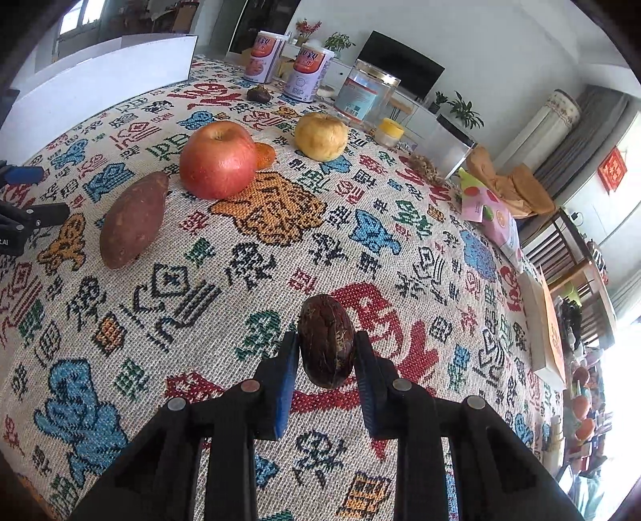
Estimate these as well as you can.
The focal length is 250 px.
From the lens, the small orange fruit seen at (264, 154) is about 214 mm away.
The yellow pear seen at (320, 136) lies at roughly 242 mm from the camera.
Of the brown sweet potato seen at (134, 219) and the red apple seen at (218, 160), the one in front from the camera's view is the brown sweet potato.
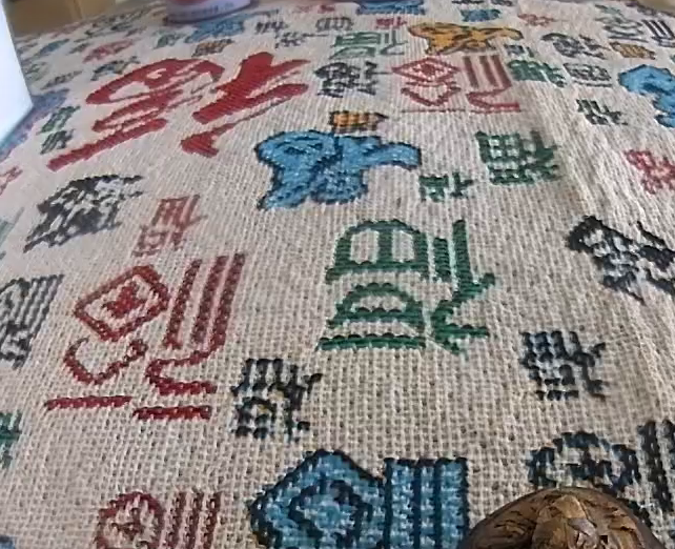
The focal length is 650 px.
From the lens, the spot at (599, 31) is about 333 mm away.
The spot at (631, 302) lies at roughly 159 mm from the camera.
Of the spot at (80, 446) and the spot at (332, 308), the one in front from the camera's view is the spot at (80, 446).
